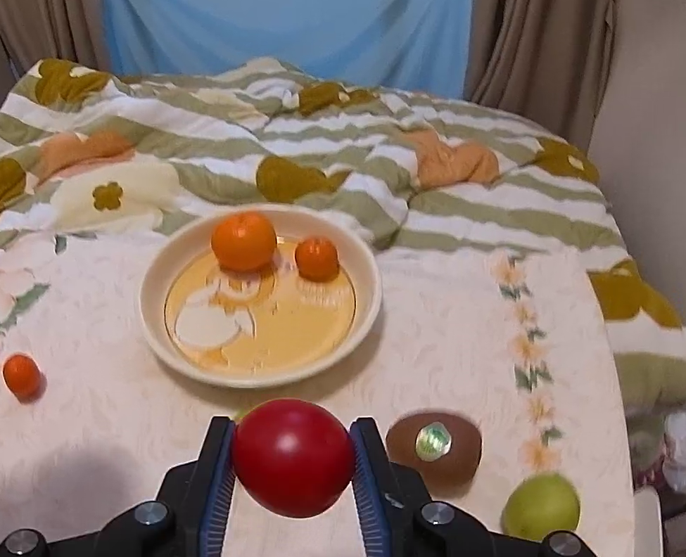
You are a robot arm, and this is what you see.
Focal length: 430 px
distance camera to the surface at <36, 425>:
26.2 centimeters
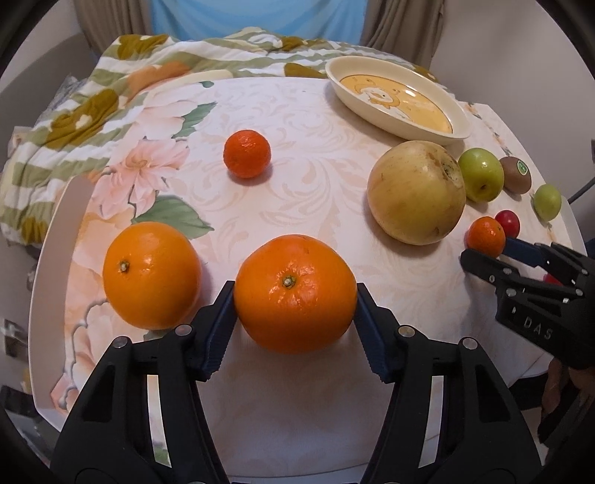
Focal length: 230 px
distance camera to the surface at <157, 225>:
10.9 centimeters
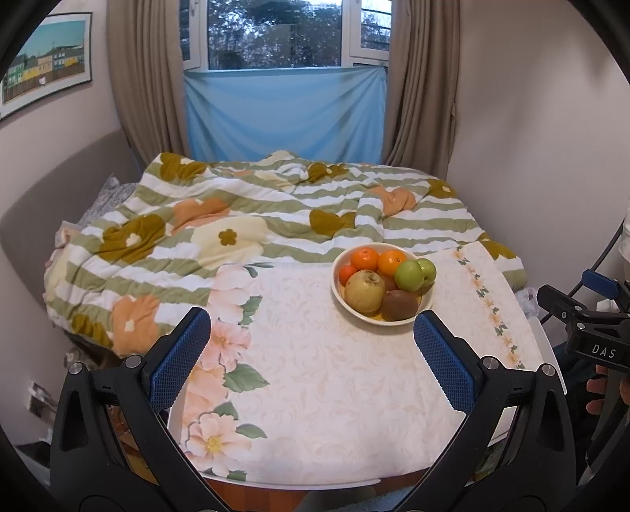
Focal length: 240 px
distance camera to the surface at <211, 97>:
127.1 centimeters
